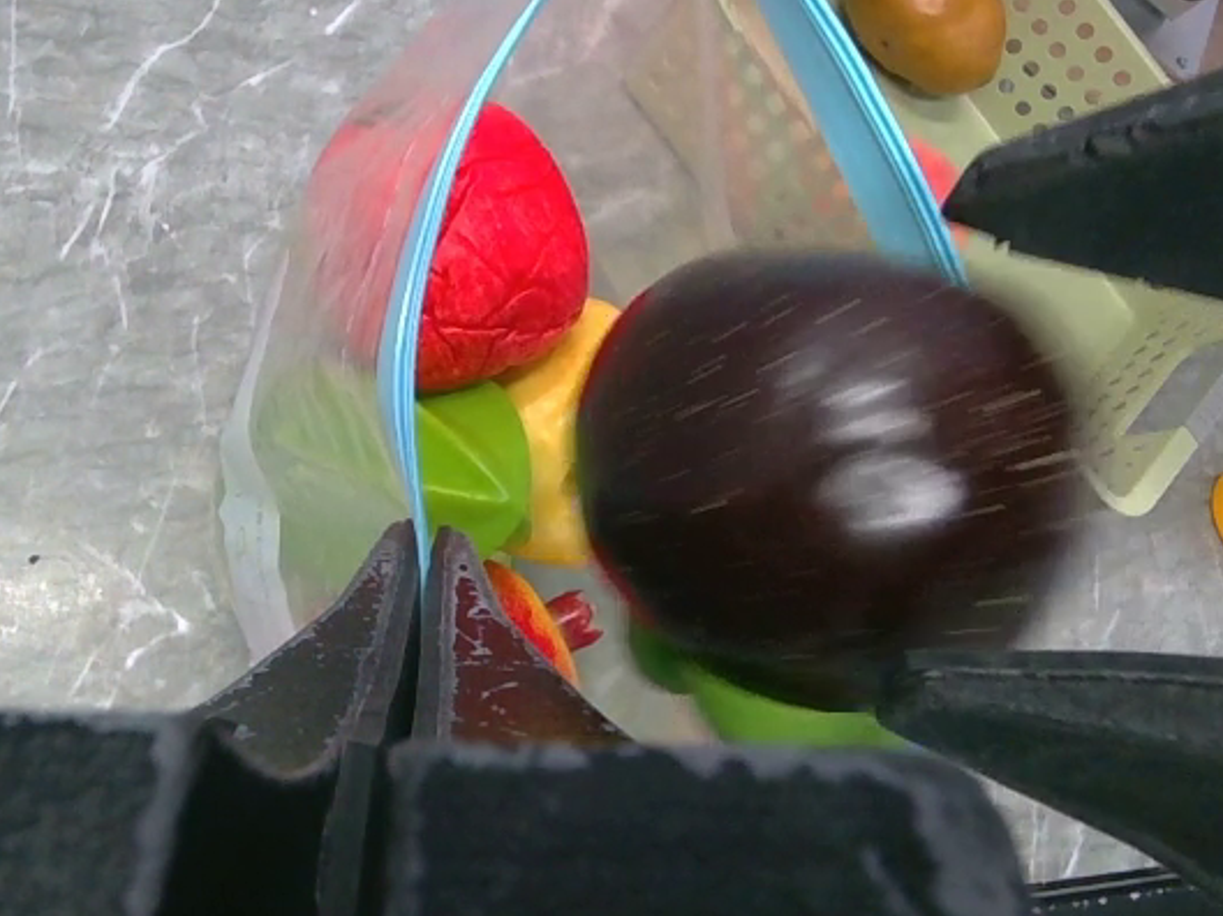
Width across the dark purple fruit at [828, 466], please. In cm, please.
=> The dark purple fruit at [828, 466] measures 6.1 cm across.
